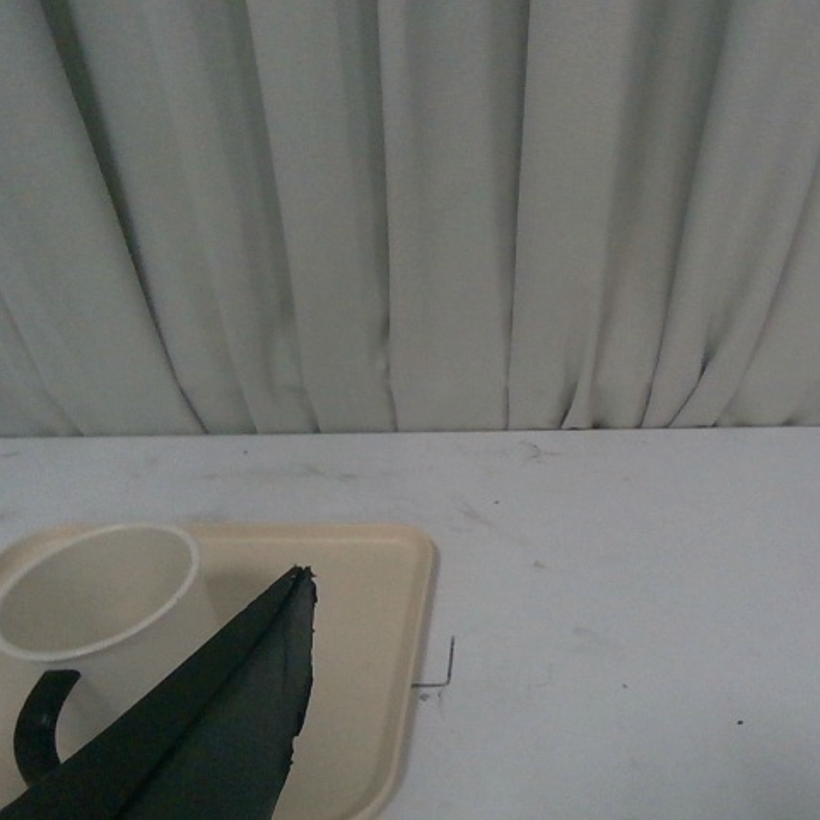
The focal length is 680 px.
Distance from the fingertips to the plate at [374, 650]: 34.7 centimeters.
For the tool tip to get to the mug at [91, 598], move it 23.5 centimeters to the left, 19.8 centimeters down and 19.0 centimeters forward.
